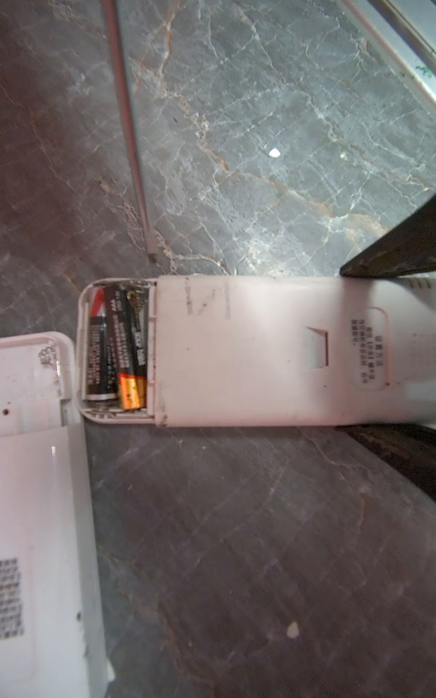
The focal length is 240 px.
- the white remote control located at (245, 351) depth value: 8 cm.
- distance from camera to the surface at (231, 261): 11 cm.
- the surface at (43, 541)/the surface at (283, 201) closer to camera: The surface at (43, 541).
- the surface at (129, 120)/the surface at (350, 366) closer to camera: The surface at (350, 366).
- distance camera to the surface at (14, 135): 12 cm.
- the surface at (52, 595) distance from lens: 7 cm.
